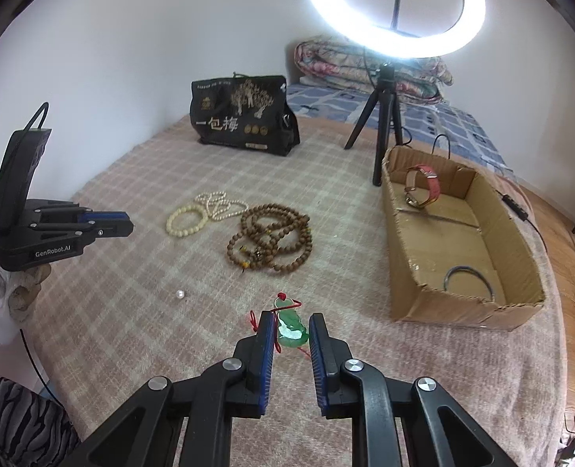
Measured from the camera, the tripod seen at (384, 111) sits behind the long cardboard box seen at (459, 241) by 6.6 cm.
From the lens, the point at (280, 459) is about 11.9 cm away.
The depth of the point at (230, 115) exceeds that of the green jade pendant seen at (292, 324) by 31.5 cm.
